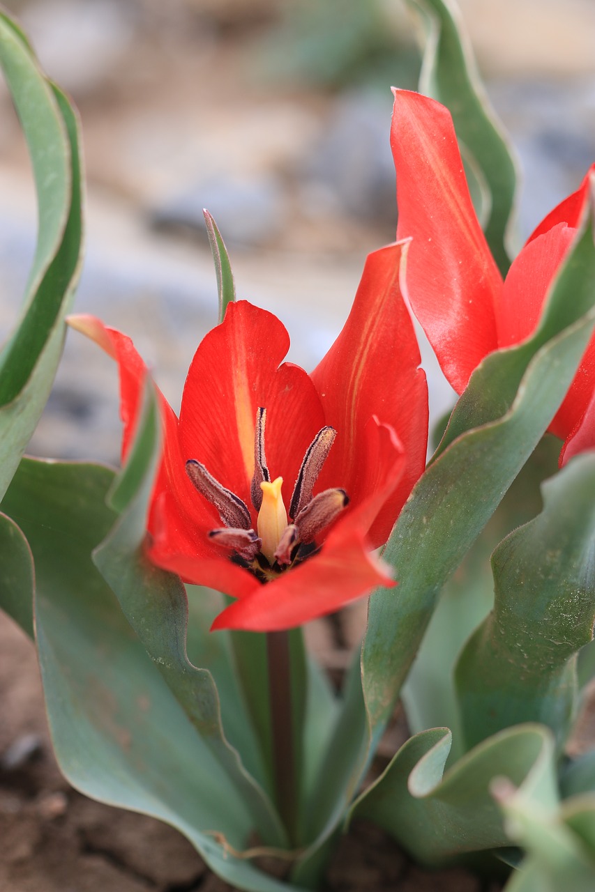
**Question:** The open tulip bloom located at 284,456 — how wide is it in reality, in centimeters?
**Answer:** 9 cm.

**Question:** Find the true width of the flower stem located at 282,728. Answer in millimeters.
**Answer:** 6 mm.

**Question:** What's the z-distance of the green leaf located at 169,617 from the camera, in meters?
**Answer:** 0.32 m.

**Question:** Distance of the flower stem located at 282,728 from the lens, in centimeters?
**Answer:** 39 cm.

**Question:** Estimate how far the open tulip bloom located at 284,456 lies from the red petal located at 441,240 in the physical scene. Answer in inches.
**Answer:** 3 in.

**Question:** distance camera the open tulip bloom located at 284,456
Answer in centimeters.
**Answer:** 35 cm.

